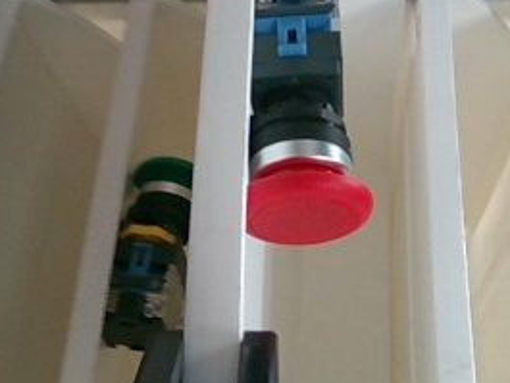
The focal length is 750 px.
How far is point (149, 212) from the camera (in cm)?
31.8
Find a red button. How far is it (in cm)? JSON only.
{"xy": [306, 181], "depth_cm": 20.0}
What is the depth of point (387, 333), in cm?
31.2
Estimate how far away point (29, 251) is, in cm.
35.0
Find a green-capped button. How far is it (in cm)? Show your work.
Location: (149, 247)
Edges: (138, 348), (160, 157)
Size in the image = √((160 - 138)² + (348 - 157)²) = 192 px
True size ≈ 8.1 cm
Depth = focal length × true size / size in the image = 750 × 8.1 / 192 = 31.6 cm
